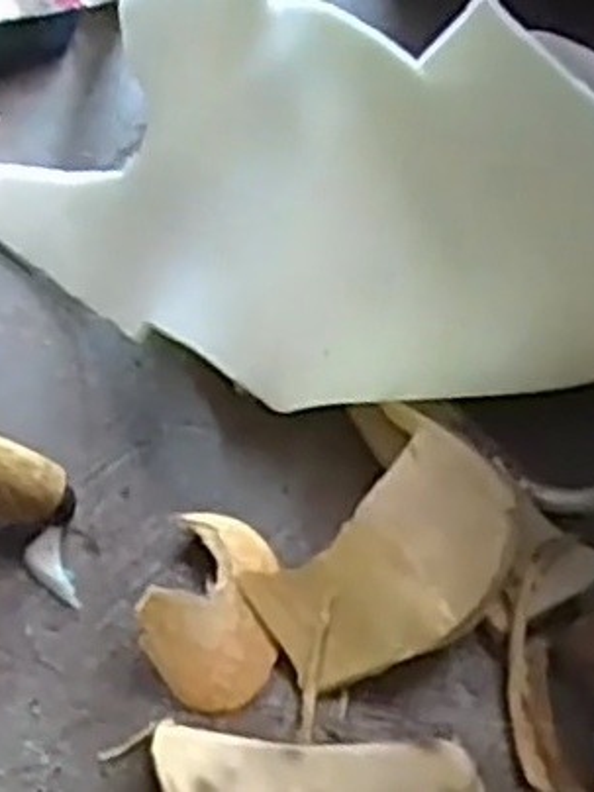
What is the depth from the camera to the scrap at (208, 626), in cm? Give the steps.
Edge pixels: (207, 512), (207, 713)
Real size parallel to the image plane ≈ 12.0 cm
Apparent size = 713 - 512 = 201 px
Focal length ≈ 1220 px
Distance from the camera = focal length * real size / apparent size = 1220 * 12.0 / 201 = 72.8 cm
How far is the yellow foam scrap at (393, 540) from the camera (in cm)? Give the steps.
Edge pixels: (485, 459), (299, 685)
Real size parallel to the image plane ≈ 17.7 cm
Apparent size = sqrt((485 - 299)^2 + (685 - 459)^2) = 293 px
Distance from the camera = focal length * real size / apparent size = 1220 * 17.7 / 293 = 73.7 cm
